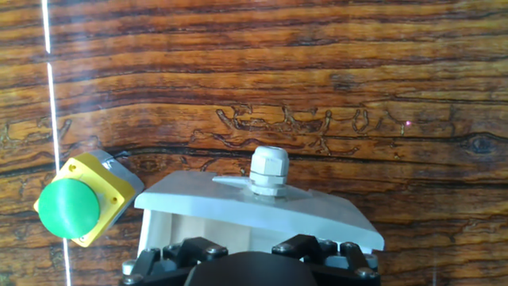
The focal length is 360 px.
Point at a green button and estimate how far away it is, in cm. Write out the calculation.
Position in the image: (69, 210)
Endpoints: (39, 208), (99, 208)
Size in the image = 99 - 39 = 60 px
Actual size ≈ 5.6 cm
Distance = focal length · actual size / size in the image = 360 · 5.6 / 60 = 33.6 cm
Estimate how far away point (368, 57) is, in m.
0.407
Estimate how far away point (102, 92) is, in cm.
42.3
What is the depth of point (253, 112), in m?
0.419
